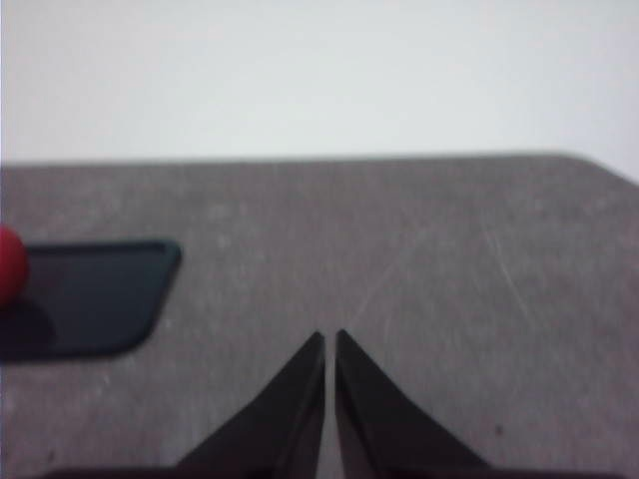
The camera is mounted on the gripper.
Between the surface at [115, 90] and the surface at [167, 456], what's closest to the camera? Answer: the surface at [167, 456]
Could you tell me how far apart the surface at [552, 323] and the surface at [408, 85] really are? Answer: 0.443 m
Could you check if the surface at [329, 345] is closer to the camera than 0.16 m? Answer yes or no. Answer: no
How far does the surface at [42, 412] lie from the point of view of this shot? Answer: 0.271 m
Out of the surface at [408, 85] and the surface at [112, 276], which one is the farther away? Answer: the surface at [408, 85]
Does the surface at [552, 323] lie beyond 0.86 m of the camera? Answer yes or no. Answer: no
